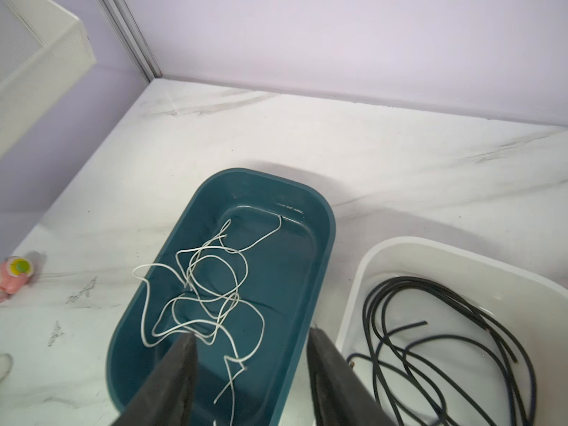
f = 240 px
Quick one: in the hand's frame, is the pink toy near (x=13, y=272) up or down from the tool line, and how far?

The up/down move of the end effector in its own frame that lines it up with the pink toy near (x=13, y=272) is 14.0 centimeters down.

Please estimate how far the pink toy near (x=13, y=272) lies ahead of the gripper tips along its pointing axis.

I'd say 19.9 centimeters.

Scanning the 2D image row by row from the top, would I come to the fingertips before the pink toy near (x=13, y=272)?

No.

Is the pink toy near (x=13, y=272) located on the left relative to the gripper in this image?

Yes.

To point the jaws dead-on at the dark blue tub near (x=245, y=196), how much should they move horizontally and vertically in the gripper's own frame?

It's 0.2 centimeters to the left and 4.4 centimeters down.

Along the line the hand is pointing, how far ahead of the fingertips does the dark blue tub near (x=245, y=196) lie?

22.7 centimeters.

